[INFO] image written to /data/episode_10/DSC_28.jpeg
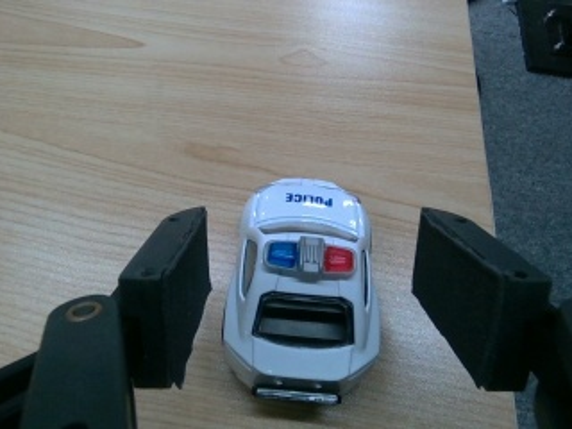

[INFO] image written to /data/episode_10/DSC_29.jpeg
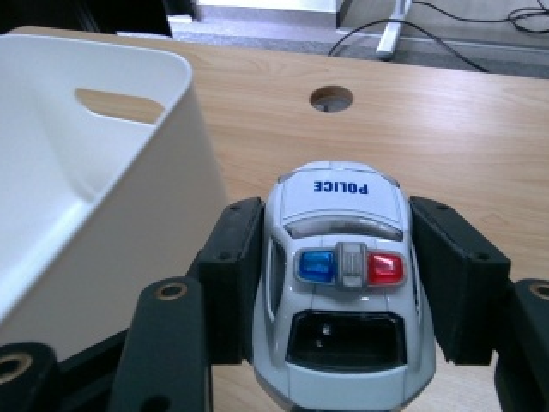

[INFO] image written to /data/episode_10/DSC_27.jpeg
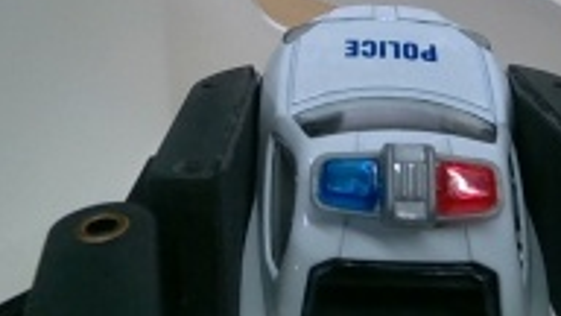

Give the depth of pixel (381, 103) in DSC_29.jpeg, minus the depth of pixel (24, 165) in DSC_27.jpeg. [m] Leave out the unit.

0.164

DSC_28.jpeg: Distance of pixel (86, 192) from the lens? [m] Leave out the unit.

0.140

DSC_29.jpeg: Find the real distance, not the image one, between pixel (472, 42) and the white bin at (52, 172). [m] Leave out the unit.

1.789

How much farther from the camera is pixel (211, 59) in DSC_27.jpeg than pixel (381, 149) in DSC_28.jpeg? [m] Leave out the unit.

0.115

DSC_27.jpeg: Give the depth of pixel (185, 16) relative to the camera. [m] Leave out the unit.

0.253

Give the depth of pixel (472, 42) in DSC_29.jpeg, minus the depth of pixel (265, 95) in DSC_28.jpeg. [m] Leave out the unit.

1.417

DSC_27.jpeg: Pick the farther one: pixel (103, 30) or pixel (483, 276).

pixel (103, 30)

